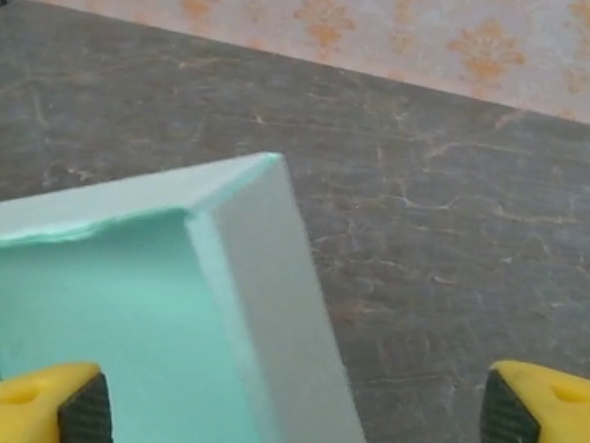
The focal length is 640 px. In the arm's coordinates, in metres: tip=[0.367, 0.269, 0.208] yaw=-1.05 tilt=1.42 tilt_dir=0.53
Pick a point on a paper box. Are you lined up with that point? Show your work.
Paper box: pixel (174, 279)
Where the gripper would land if lowered vertically: below the image
Offset right in the image ≈ -0.037 m
Offset up in the image ≈ 0.073 m
Image right, in the arm's axes = (cos(yaw), sin(yaw)) = (cos(-1.05), sin(-1.05)) = (0.498, -0.867)
Image up, in the arm's axes = (-sin(yaw), cos(yaw)) = (0.867, 0.498)
Move = offset right × image right + offset up × image up = -0.037 × (0.498, -0.867) + 0.073 × (0.867, 0.498) = (0.045, 0.068) m
Goal = tip + move = (0.367, 0.269) + (0.045, 0.068) = (0.412, 0.337) m
Distance to move = √(0.045² + 0.068²) = 0.082 m
Lined up (within 0.02 m)? 0.082 ≥ 0.02, so no
